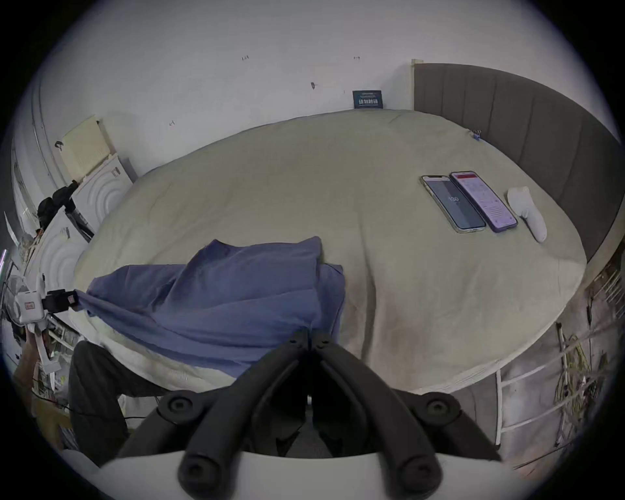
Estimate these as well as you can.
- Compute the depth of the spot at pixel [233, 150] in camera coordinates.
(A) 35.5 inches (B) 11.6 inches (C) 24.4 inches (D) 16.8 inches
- (C) 24.4 inches
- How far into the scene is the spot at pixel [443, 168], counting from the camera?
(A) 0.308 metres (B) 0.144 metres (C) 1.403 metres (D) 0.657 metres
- (A) 0.308 metres
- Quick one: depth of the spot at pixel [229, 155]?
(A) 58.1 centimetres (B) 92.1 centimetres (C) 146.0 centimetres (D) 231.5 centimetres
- (A) 58.1 centimetres
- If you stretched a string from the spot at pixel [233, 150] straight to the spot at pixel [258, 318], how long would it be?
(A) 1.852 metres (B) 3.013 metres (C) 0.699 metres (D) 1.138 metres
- (C) 0.699 metres
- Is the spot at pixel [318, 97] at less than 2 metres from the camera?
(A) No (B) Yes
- (B) Yes
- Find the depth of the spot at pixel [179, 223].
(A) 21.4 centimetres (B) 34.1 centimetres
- (B) 34.1 centimetres
